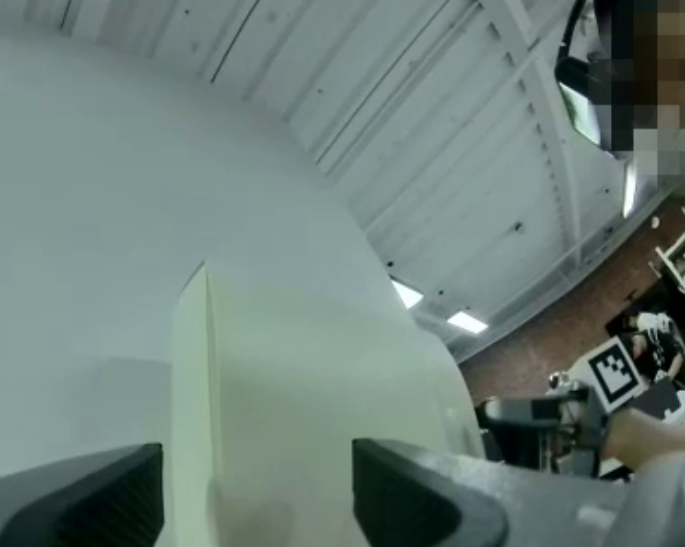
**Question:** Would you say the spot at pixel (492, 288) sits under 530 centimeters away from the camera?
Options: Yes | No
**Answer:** Yes

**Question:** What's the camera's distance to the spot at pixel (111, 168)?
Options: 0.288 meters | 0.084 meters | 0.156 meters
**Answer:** 0.288 meters

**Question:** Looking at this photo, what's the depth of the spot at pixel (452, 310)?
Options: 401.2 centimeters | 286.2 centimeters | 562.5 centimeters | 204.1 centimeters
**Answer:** 401.2 centimeters

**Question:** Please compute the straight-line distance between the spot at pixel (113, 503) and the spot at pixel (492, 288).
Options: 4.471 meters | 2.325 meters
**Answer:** 4.471 meters

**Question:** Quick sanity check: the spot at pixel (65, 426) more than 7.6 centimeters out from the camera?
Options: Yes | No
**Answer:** Yes

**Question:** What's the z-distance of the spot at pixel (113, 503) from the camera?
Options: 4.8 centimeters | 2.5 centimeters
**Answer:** 4.8 centimeters

